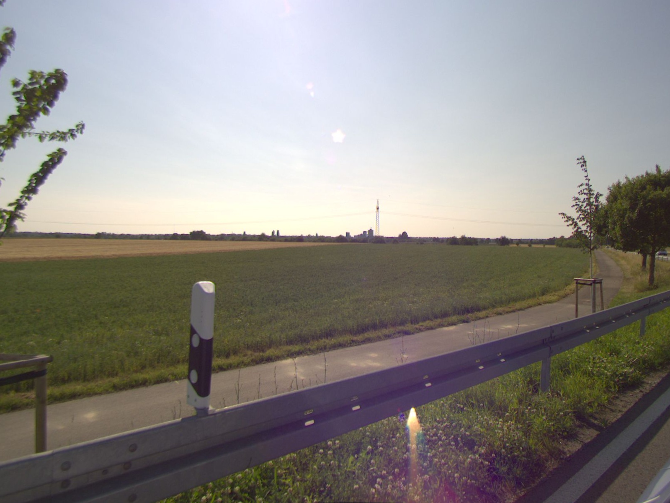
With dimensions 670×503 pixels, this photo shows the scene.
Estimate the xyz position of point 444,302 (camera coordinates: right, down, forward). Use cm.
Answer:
(567, 251, 2117)

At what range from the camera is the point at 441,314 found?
1908cm

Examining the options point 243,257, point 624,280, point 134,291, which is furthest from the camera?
point 243,257

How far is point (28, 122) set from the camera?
146 inches

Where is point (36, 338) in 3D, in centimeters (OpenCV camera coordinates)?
(-930, 259, 1346)

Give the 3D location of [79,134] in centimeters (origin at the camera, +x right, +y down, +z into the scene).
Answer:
(-241, -106, 403)

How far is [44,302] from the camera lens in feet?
65.3

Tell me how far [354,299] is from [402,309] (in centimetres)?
416

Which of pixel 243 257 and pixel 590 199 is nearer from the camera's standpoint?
pixel 590 199

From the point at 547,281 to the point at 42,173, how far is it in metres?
35.0

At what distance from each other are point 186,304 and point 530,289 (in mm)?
21155

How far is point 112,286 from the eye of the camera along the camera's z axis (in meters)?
25.9

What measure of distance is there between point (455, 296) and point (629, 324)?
1786 centimetres

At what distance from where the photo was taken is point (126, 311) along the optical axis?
1775 centimetres

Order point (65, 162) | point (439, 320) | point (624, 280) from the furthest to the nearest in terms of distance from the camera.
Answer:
point (624, 280)
point (439, 320)
point (65, 162)

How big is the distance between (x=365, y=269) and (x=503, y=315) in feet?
82.5

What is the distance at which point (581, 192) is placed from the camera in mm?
12461

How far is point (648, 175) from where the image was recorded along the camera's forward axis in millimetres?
37415

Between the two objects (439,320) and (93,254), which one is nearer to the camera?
(439,320)

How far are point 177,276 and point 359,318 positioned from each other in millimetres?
22051

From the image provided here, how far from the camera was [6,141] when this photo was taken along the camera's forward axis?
368cm

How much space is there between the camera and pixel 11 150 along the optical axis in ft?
11.9
